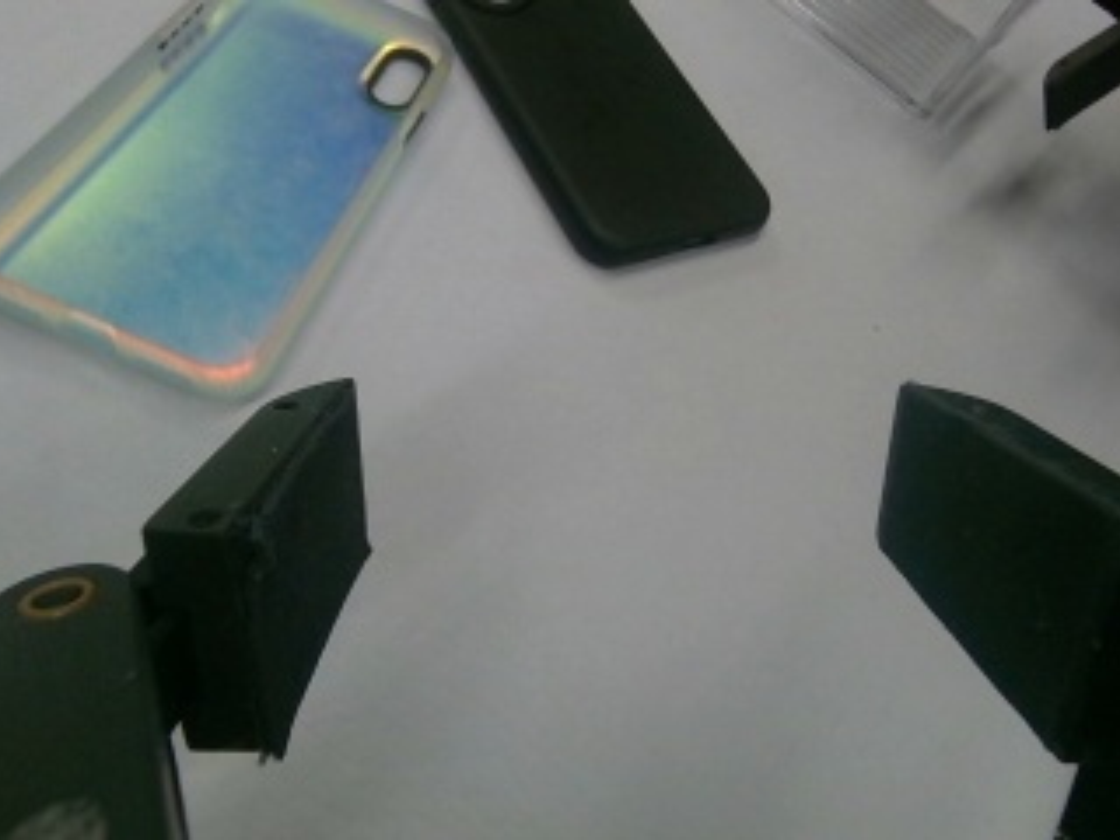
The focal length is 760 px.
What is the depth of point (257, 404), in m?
0.179
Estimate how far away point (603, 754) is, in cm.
16.7
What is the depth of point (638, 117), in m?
0.256
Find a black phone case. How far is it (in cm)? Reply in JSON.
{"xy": [610, 113], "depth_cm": 25.2}
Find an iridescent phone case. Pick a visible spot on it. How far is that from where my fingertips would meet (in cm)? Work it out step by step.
Where the fingertips would meet: pixel (613, 433), depth ≈ 11.2 cm
Iridescent phone case: pixel (197, 187), depth ≈ 20.2 cm
Forward = object depth − fingertip depth = 20.2 − 11.2 = 9.0 cm
Right of the fingertips ≈ -10.3 cm
Down from the fingertips ≈ -6.4 cm
Straight-line distance = √(forward² + right² + down²) = √(9.0² + (-10.3)² + (-6.4)²) = 15.1 cm
